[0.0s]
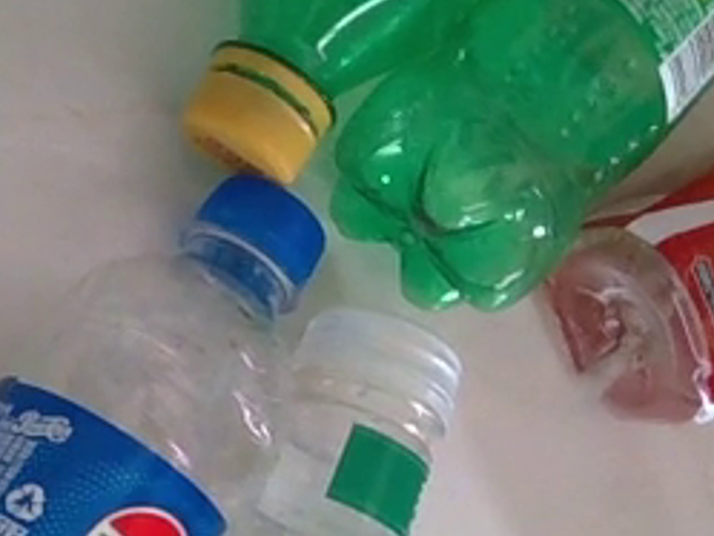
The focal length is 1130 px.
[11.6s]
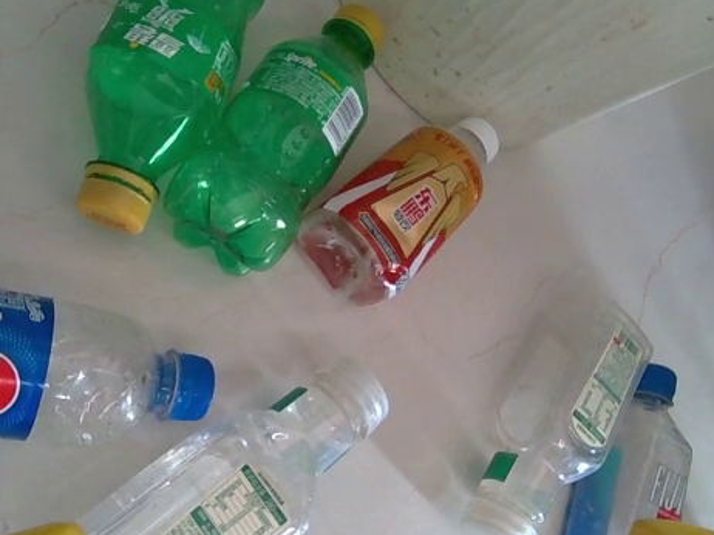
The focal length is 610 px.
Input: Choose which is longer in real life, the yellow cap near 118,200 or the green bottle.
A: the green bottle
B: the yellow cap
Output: A
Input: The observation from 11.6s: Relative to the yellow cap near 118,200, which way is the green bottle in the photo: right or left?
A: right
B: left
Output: A
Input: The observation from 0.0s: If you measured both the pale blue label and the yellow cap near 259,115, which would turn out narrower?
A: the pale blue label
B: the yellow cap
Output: B
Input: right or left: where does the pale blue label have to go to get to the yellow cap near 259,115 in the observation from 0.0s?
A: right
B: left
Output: A
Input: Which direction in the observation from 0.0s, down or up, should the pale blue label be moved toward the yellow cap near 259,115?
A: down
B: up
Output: B
